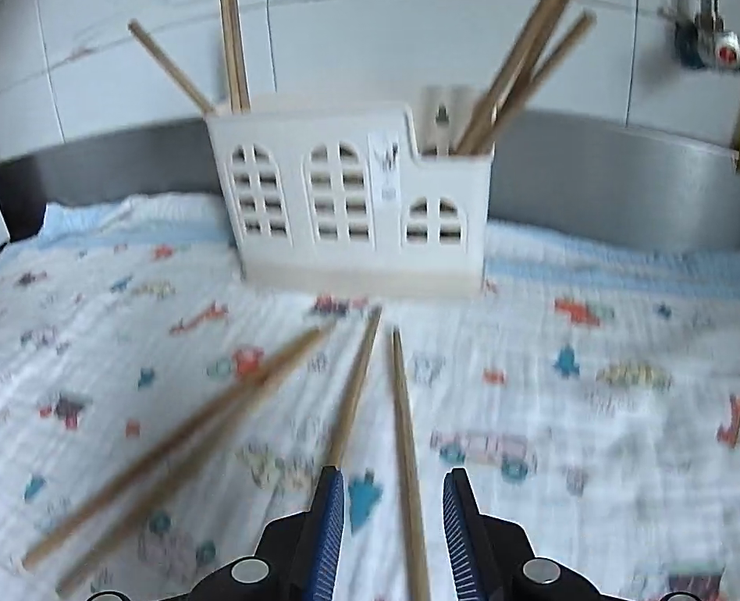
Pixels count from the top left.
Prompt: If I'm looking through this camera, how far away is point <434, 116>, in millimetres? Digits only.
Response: 324

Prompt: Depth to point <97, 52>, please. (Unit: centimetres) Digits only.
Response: 45.0

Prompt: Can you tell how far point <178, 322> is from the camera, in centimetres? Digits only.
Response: 34.7

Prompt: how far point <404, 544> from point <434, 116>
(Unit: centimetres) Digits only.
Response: 27.5

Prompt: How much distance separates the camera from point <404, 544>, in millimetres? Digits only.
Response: 191

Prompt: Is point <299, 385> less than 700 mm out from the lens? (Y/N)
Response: Y.

